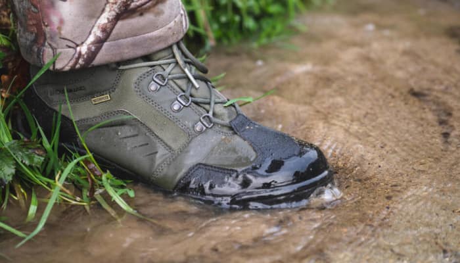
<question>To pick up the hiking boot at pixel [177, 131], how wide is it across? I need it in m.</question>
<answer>0.115 m</answer>
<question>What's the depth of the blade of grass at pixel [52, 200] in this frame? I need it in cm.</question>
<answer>Roughly 60.5 cm from the viewpoint.</answer>
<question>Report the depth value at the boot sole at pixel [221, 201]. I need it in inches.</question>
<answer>About 25.0 in from the camera.</answer>
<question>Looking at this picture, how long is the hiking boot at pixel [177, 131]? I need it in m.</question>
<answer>It's about 0.281 m long.</answer>
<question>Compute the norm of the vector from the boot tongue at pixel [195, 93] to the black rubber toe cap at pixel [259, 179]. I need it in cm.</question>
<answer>About 10.0 cm, straight-line.</answer>
